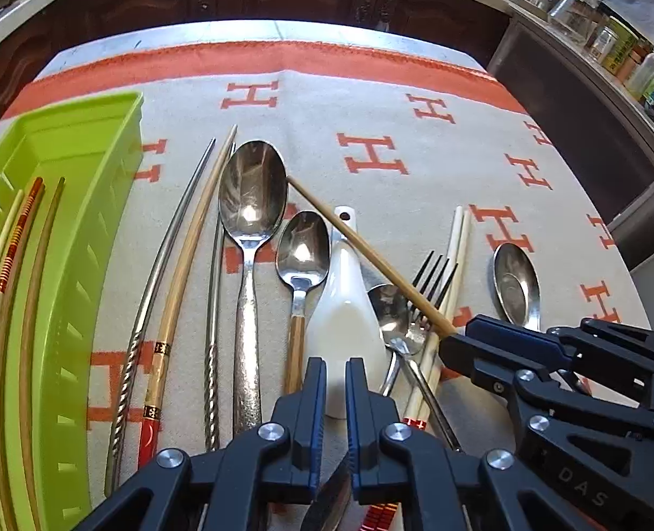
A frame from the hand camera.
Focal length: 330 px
Q: Is pixel (111, 511) nearer to the camera than pixel (353, 102), or the other way round?
[1] pixel (111, 511) [2] pixel (353, 102)
A: [1]
Q: Quick one: pixel (236, 54) or pixel (271, 378), which is farther out from the camera?
[1] pixel (236, 54) [2] pixel (271, 378)
A: [1]
Q: Does the gap between the lens and pixel (455, 149) exceed 20 centimetres?
[1] No [2] Yes
A: [2]
Q: Depth reading at pixel (495, 178)?
[1] 25.7 centimetres [2] 43.4 centimetres [3] 15.3 centimetres
A: [1]
Q: How far does pixel (475, 225) lie from the point of view of this shot?
[1] 8.0 centimetres [2] 4.8 centimetres [3] 13.3 centimetres [4] 22.0 centimetres
A: [4]
